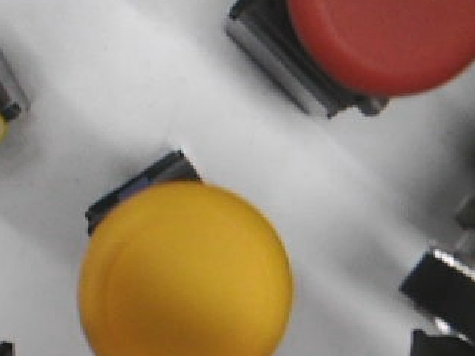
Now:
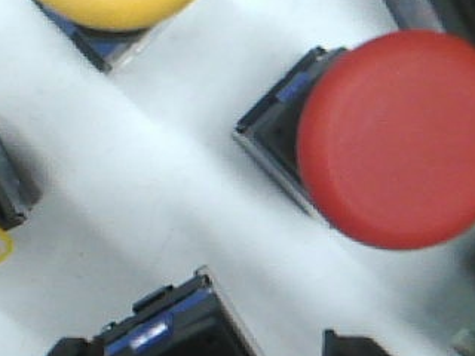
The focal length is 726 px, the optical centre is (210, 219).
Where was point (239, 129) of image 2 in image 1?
[232, 16]
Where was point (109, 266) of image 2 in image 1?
[107, 169]
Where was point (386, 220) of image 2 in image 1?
[382, 59]
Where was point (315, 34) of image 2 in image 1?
out of view
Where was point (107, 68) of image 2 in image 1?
out of view
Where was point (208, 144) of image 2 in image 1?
[203, 40]
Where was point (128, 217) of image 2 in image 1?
[124, 118]
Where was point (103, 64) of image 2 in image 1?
out of view
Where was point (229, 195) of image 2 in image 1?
[225, 94]
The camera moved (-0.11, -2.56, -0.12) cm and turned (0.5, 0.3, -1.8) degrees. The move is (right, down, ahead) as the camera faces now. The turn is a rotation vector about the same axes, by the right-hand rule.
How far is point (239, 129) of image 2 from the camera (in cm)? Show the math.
Match in image 1: (232, 16)
Lens distortion: small
Corrected for the turn = (232, 16) rotated by (-0.5, -0.3, 1.8) degrees = (234, 24)
Shift in y = 24 - 129 = -105 px
Pixels from centre = 24 - 219 = -195 px
Depth = (focal length × move down - pixels from centre × move ahead) / shift = (726 × (-2.56) - (-195) × (-0.12)) / (-105) = (-1858.56 - 23.4) / (-105) = -1881.96 / (-105) = 17.9 cm
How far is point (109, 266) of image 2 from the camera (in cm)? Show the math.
Match in image 1: (107, 169)
Lens distortion: small
Corrected for the turn = (107, 169) rotated by (-0.5, -0.3, 1.8) degrees = (105, 172)
Shift in y = 172 - 266 = -94 px
Pixels from centre = 172 - 219 = -47 px
Depth = (focal length × move down - pixels from centre × move ahead) / shift = (726 × (-2.56) - (-47) × (-0.12)) / (-94) = (-1858.56 - 5.64) / (-94) = -1864.2 / (-94) = 19.8 cm
